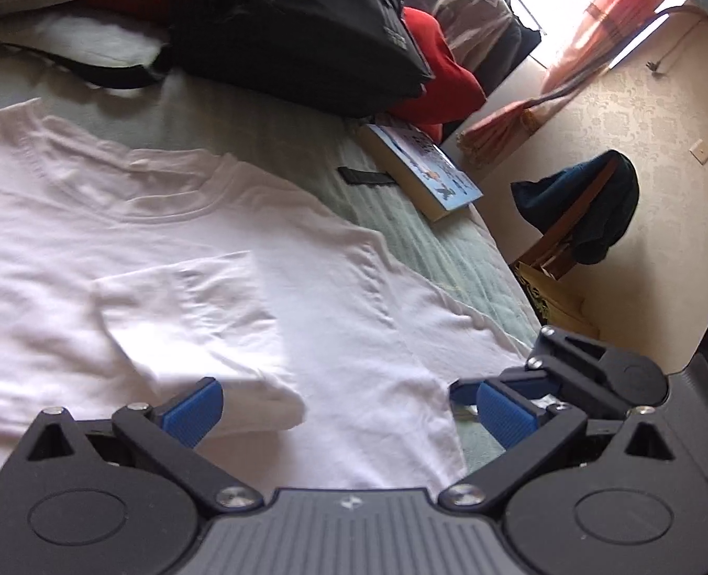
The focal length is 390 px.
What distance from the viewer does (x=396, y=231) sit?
0.43 m

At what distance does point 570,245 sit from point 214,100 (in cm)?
111.9

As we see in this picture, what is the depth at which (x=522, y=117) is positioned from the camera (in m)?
1.70

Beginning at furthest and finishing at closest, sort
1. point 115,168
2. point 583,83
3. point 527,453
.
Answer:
point 583,83 > point 115,168 > point 527,453

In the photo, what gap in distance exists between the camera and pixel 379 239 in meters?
0.36

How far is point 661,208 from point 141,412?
170.2cm

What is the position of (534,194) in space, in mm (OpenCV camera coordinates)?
(560, -289, 1095)

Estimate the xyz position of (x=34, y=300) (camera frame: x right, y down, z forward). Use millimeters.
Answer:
(-151, 6, 138)

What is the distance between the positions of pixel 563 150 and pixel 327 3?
1571 millimetres

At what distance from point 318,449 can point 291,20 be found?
36.0cm

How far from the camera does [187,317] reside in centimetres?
17.1

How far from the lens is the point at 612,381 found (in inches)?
6.54

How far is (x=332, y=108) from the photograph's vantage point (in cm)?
50.0

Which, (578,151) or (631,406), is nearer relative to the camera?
(631,406)

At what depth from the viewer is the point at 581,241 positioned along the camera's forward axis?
1048mm

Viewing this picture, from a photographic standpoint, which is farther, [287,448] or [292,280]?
[292,280]

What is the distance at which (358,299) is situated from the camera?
0.29 meters
